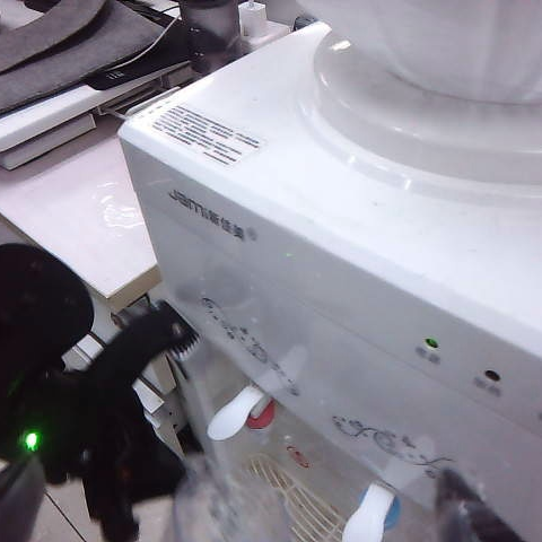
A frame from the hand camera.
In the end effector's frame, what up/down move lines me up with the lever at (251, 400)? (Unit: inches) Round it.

Move the gripper 7 in down.

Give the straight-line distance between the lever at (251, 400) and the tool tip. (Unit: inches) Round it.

I'd put it at 10 in.

